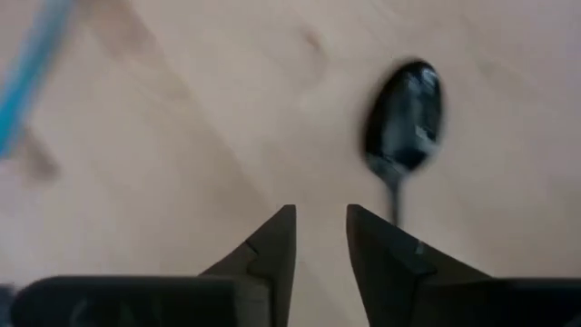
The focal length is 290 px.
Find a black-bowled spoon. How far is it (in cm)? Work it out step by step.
Pixel: (404, 119)
Opposite edges: (366, 122), (432, 154)
Size in pixels = √((432 − 366)² + (154 − 122)²) = 73 px
Actual size ≈ 3.7 cm
Depth = focal length × actual size ÷ size in pixels = 290 × 3.7 ÷ 73 = 14.7 cm
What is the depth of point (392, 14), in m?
0.155
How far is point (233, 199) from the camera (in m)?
0.169
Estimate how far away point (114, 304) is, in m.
0.035
